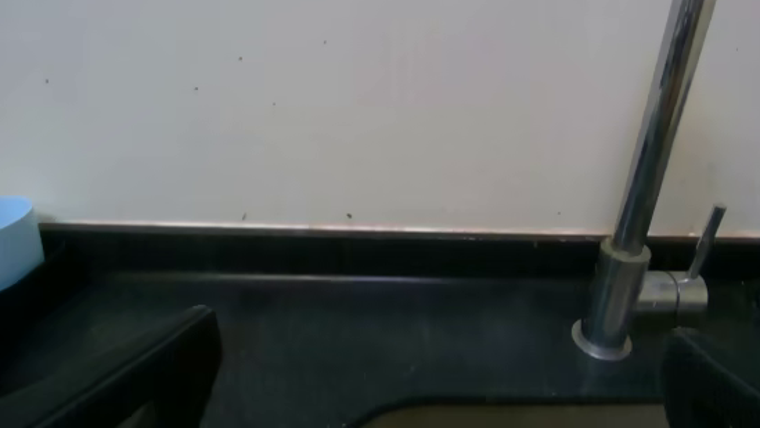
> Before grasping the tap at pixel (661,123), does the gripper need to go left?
no
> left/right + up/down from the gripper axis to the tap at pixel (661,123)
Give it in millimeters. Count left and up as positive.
[-140, -30]
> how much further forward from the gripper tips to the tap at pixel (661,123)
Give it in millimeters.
212
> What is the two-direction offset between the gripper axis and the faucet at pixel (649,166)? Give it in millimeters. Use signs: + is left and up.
[-139, -60]
